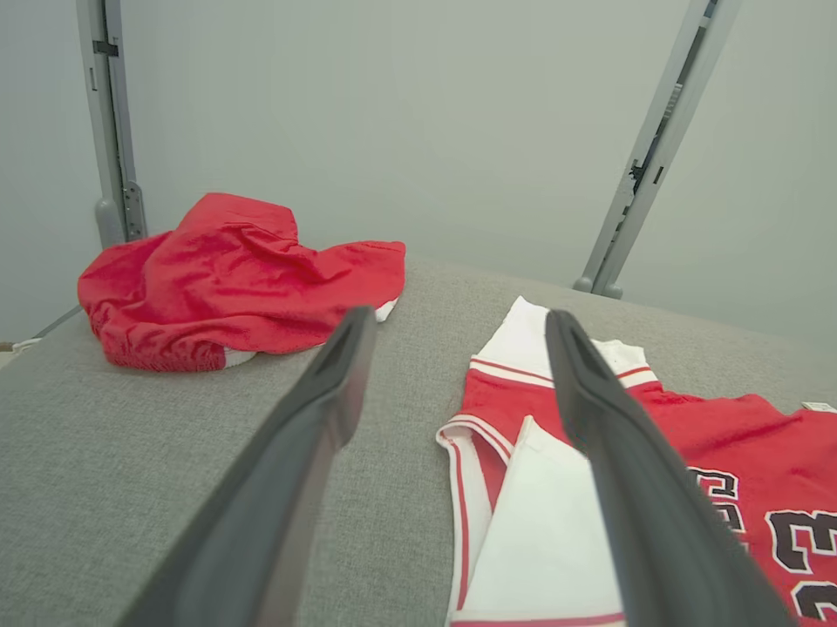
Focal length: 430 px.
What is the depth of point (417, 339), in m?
0.38
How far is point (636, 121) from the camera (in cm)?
79.3
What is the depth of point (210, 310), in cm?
30.4
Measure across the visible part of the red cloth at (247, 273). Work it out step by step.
Physical size ≈ 26.5 cm
Edges: (86, 311), (383, 242)
Apparent size = sqrt((383 - 86)^2 + (311 - 242)^2) = 305 px
